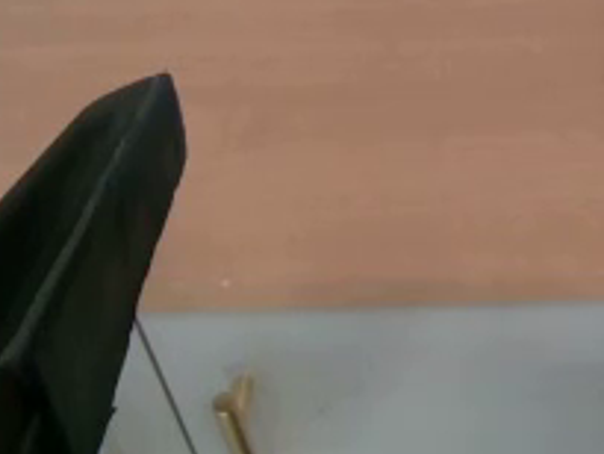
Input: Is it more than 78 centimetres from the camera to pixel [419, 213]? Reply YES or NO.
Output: NO
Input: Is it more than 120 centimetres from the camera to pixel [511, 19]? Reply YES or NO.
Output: NO
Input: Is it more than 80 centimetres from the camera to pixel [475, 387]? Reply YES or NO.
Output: NO
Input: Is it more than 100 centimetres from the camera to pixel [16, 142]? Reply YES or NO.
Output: NO
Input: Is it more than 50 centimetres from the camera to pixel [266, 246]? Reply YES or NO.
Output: NO
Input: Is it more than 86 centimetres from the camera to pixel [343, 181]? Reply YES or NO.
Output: NO
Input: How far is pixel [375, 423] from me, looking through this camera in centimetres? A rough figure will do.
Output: roughly 50 centimetres
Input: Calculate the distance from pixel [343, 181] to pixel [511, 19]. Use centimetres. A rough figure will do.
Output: roughly 15 centimetres
